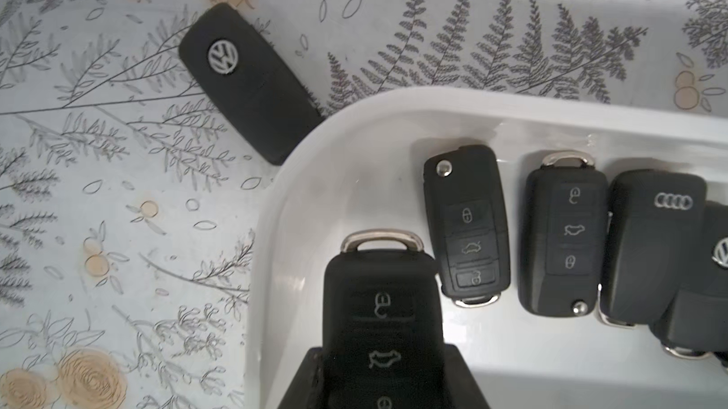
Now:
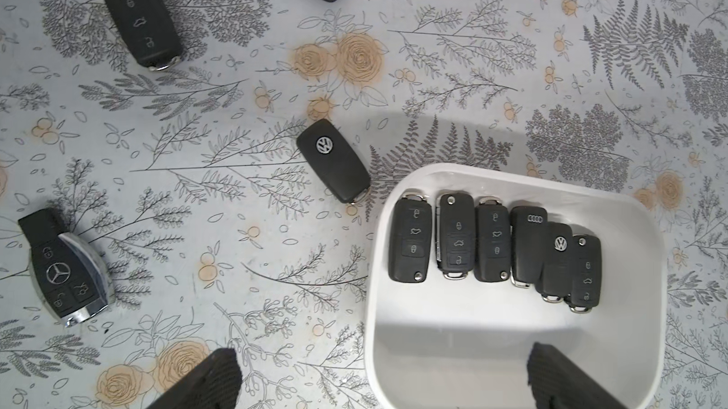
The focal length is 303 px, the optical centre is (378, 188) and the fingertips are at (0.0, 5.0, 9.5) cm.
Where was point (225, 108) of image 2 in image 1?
[74, 3]
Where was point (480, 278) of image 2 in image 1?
[530, 308]
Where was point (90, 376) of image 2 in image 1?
out of view
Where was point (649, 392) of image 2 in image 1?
out of view
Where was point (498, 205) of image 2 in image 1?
[584, 170]
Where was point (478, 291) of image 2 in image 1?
[525, 326]
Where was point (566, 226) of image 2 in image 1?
out of view
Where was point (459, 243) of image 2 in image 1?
[473, 249]
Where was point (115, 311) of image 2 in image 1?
out of view
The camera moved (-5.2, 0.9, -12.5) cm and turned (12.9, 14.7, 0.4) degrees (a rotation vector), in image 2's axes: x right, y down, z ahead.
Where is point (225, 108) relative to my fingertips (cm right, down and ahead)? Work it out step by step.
Match in image 1: (74, 3)
Lens distortion: small
With the camera's turn undone = (74, 3) rotated by (-12.9, -14.7, -0.4) degrees = (-79, 43)
Shift in x = -79 - 225 = -304 px
Pixels from centre = -79 - 378 = -457 px
Depth = (focal length * move right - pixels from centre * move ahead) / shift = (303 * (-5.2) - (-457) * (-12.5)) / (-304) = (-1575.6 - 5712.5) / (-304) = -7288.1 / (-304) = 24.0 cm
Right of the camera: about -12.2 cm
Down from the camera: about -5.9 cm
Offset = (right, down, depth) - fingertips = (-12.2, -5.9, 24.0) - (0.0, 5.0, 9.5) = (-12.2, -10.9, 14.5) cm
If I closed now, would that point be between the fingertips? no
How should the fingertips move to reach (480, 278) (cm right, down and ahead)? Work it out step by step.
Match in image 1: (530, 308)
Lens distortion: small
With the camera's turn undone = (530, 308) rotated by (-12.9, -14.7, -0.4) degrees = (455, 379)
Shift in y = 379 - 278 = 101 px
Pixels from centre = 379 - 188 = 191 px
Depth = (focal length * move down - pixels from centre * move ahead) / shift = (303 * 0.9 - 191 * (-12.5)) / 101 = (272.7 - (-2387.5)) / 101 = 2660.2 / 101 = 26.3 cm
Right of the camera: about 8.9 cm
Down from the camera: about 7.4 cm
Offset = (right, down, depth) - fingertips = (8.9, 7.4, 26.3) - (0.0, 5.0, 9.5) = (8.9, 2.4, 16.8) cm
If I closed now, would that point be between the fingertips? no
